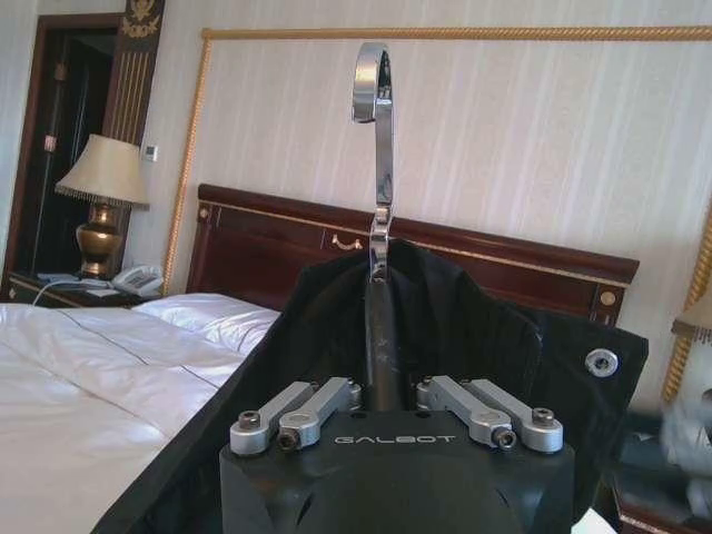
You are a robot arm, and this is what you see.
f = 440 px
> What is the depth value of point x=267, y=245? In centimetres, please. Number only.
208
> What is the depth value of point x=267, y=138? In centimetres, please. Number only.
216
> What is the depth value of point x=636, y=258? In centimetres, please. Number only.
151
